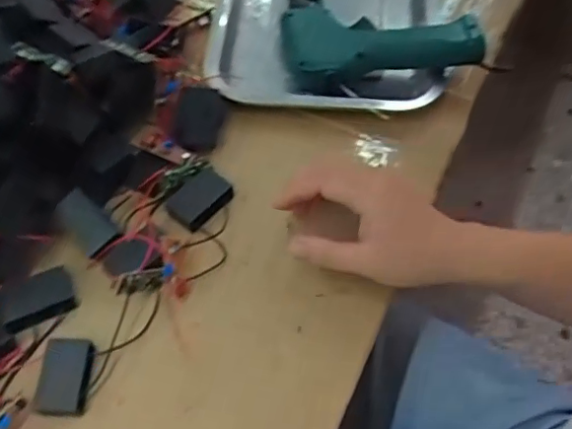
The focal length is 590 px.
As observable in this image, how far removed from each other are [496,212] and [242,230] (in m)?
1.17

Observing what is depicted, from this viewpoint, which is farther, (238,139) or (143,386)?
(238,139)

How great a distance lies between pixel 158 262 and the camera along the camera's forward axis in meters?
0.41

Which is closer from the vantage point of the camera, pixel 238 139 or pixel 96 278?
pixel 96 278

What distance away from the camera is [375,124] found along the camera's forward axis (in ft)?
1.64

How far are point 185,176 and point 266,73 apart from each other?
4.94 inches

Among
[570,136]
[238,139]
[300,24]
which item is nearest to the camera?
[238,139]

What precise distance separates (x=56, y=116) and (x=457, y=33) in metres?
0.34

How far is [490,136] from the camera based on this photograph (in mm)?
1355

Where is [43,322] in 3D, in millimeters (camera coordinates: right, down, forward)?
(-170, 76, 402)

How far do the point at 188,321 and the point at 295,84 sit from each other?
0.762 ft

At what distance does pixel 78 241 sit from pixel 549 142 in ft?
4.59

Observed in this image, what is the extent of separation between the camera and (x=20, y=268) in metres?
0.41

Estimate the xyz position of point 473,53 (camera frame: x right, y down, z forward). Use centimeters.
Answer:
(15.7, -13.5, 49.9)

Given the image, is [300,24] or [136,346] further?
[300,24]

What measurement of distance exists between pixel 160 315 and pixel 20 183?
0.14 m

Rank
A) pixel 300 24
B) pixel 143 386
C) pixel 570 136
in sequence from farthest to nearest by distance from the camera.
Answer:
pixel 570 136 → pixel 300 24 → pixel 143 386

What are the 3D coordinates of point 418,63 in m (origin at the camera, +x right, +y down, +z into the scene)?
(0.115, -0.131, 0.517)

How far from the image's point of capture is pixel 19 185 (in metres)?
0.40

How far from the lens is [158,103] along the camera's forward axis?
1.551 ft

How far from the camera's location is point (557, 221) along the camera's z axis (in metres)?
1.49

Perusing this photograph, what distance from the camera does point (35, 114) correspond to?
40.8 centimetres

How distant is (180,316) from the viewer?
412 millimetres
